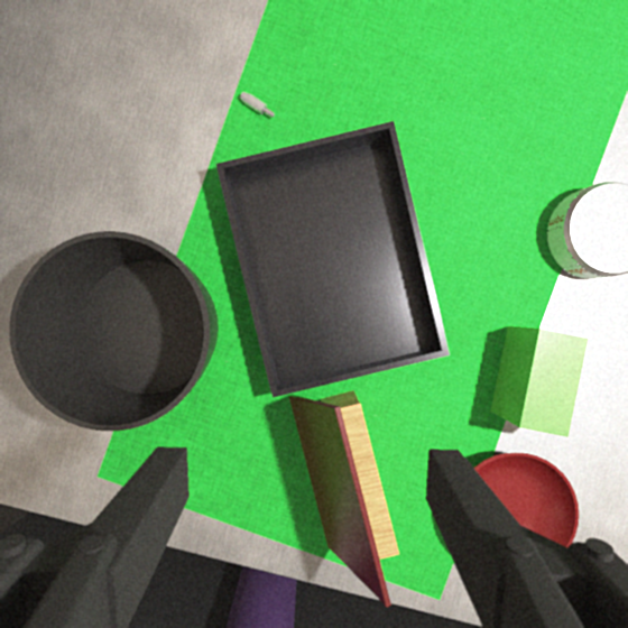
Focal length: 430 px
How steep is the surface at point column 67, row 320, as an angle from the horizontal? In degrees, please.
81
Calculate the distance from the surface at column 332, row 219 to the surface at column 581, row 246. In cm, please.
22.1
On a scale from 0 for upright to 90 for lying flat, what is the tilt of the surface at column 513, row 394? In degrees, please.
0
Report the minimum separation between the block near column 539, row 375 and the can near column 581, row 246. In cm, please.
5.9
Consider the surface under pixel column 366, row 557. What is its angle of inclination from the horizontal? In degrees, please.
67
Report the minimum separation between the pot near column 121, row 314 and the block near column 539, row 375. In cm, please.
26.1
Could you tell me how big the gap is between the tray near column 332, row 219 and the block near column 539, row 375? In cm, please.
6.0
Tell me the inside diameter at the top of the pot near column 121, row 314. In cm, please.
14.6
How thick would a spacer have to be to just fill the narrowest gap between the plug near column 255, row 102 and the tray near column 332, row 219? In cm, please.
4.0
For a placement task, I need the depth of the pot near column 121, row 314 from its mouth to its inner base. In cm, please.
7.6
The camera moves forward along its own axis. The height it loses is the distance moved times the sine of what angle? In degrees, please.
89
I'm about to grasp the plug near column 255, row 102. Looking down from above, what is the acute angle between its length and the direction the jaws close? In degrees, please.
32
